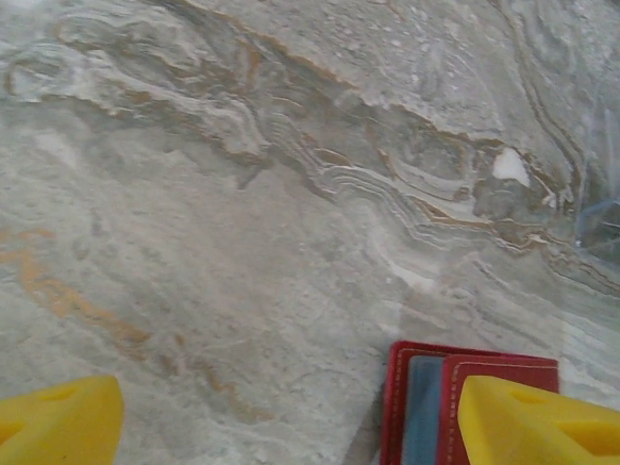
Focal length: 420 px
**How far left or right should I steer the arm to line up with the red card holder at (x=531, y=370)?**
3.8 in to the right

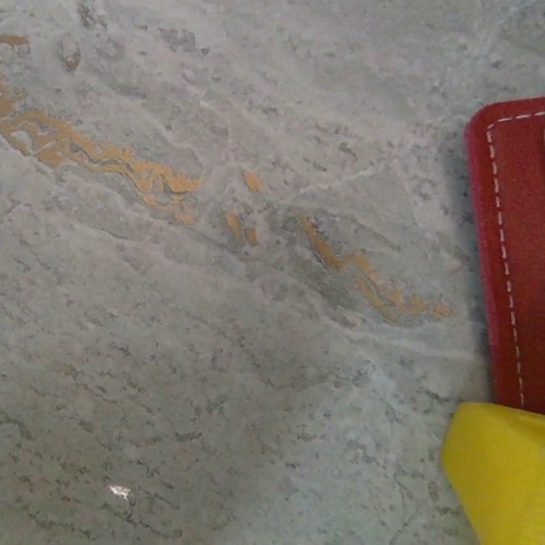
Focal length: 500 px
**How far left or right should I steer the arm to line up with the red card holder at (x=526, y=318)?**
2.2 in to the right

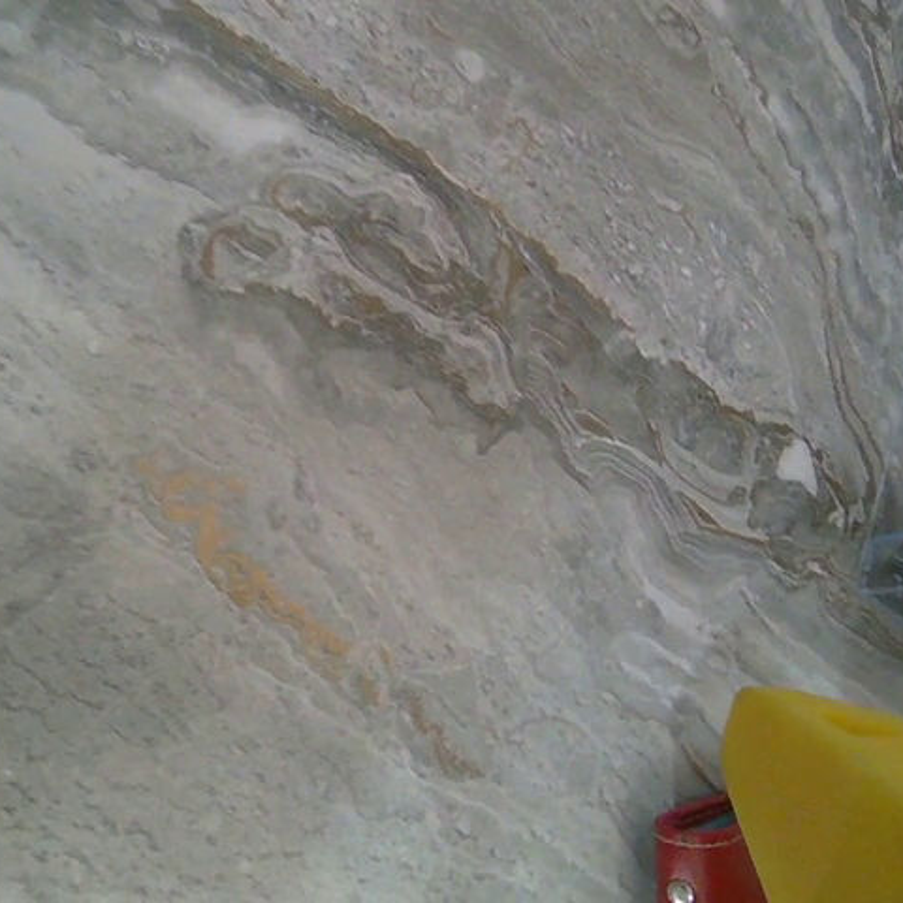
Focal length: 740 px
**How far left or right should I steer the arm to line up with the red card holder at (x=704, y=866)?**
3.9 in to the right

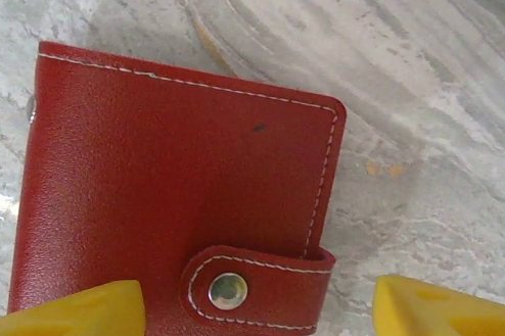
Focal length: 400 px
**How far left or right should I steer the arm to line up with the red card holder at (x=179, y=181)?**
0.8 in to the left

